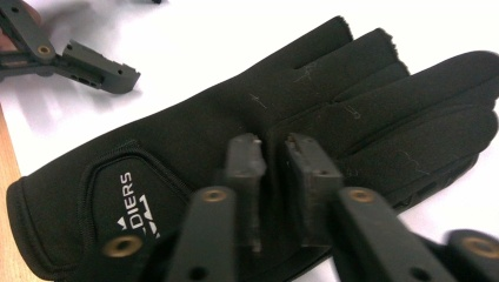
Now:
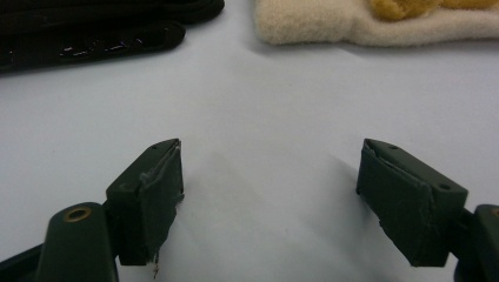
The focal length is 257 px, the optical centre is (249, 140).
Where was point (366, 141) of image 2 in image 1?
on the gripper
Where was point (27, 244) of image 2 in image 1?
out of view
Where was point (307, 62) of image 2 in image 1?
out of view
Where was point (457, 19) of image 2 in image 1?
out of view
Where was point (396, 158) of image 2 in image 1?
on the gripper
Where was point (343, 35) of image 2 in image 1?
out of view
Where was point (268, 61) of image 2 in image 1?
out of view
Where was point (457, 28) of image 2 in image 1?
out of view
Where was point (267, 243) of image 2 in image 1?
out of view
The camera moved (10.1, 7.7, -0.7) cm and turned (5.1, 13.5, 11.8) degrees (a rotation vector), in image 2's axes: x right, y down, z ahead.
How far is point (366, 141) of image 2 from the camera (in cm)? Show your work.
Same point in image 1: it moves with the camera, so can't triangulate
Depth by eye ≈ 8.9 cm
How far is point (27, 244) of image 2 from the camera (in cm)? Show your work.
Same point in image 1: out of view, so can't triangulate
Depth by eye ≈ 9.1 cm
